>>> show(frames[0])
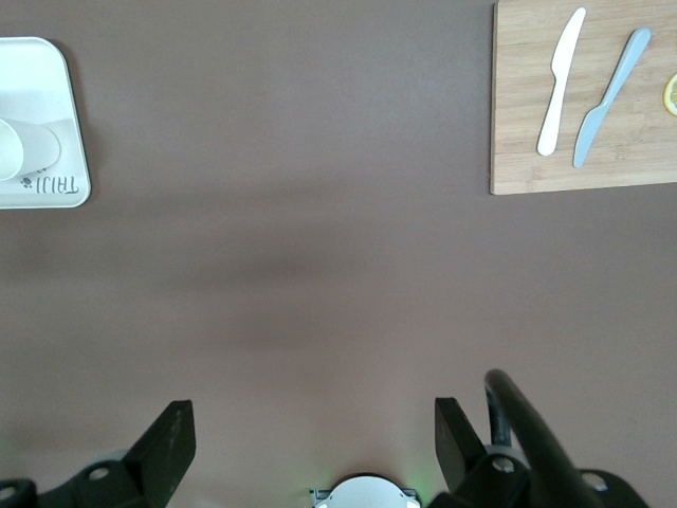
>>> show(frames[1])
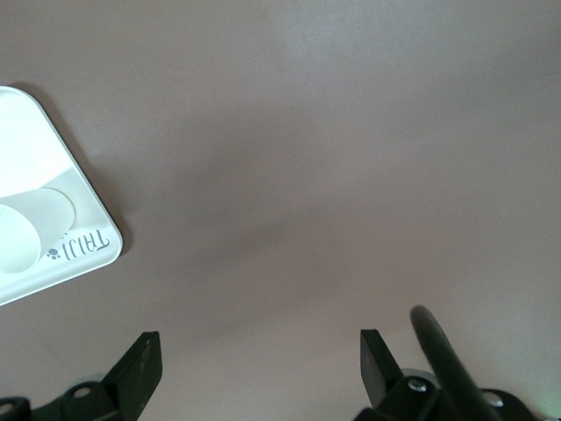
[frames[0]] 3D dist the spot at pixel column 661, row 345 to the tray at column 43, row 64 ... 97.7 centimeters
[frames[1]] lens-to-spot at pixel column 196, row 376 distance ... 49.6 centimeters
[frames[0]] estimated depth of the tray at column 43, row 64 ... 53.4 centimeters
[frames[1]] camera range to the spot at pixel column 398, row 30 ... 34.1 centimeters
